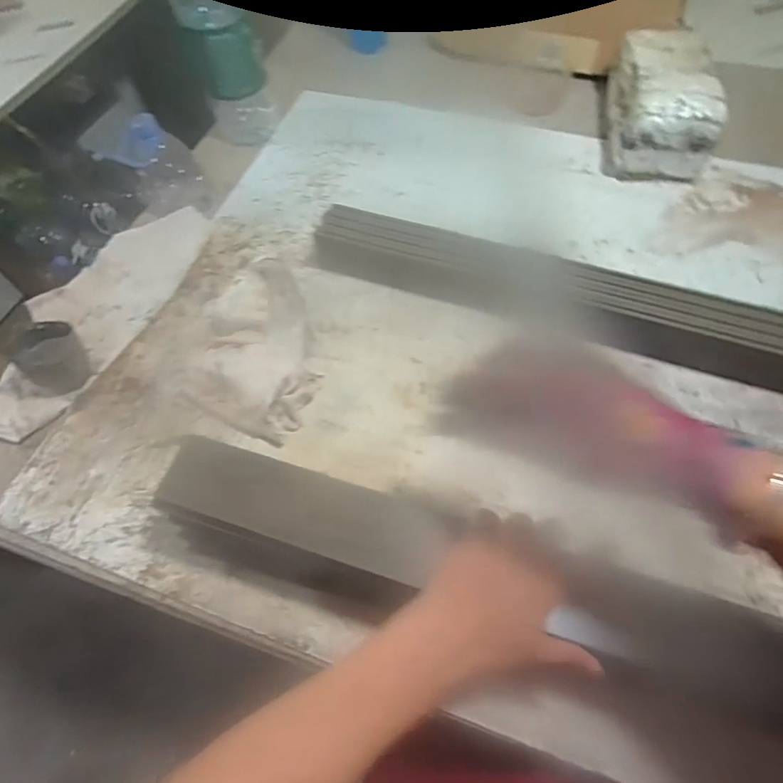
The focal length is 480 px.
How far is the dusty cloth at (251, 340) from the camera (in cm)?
56.6
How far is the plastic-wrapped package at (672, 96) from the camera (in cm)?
70.5
